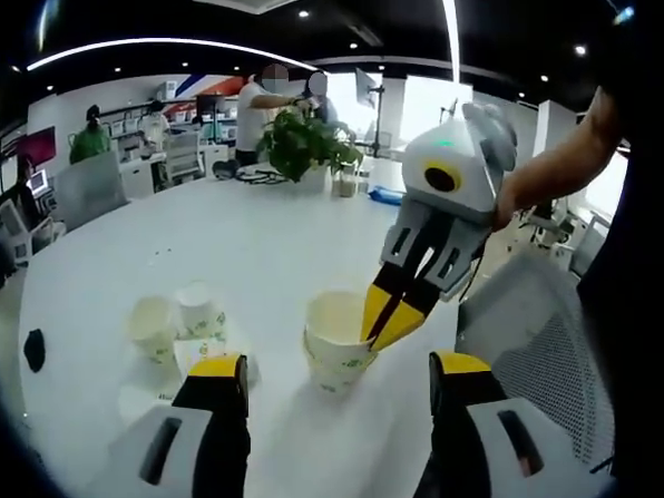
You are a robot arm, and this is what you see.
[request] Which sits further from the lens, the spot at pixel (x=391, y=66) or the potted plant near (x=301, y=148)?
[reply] spot at pixel (x=391, y=66)
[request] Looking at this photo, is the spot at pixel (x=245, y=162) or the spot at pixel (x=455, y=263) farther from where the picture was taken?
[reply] spot at pixel (x=245, y=162)
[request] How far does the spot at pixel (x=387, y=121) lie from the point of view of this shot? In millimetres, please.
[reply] 4976
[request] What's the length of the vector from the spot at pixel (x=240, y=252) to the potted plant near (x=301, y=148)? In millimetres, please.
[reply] 426
